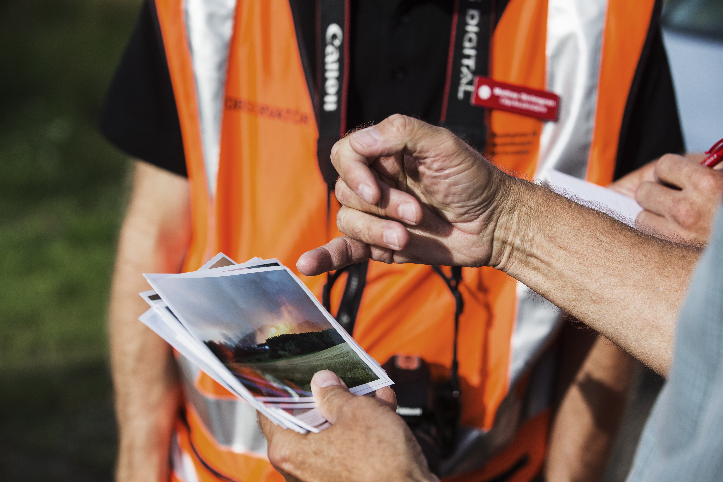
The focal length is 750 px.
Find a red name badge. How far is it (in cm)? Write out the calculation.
Position in the image: (515, 99)
Opposite edges: (474, 90), (557, 108)
Size in pixels = sqrt((557 - 474)^2 + (108 - 90)^2) = 85 px
Physical size ≈ 7.2 cm
Depth = focal length * physical size / size in pixels = 750 * 7.2 / 85 = 63.5 cm
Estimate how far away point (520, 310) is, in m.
0.667
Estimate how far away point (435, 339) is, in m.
0.657
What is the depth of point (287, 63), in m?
0.626
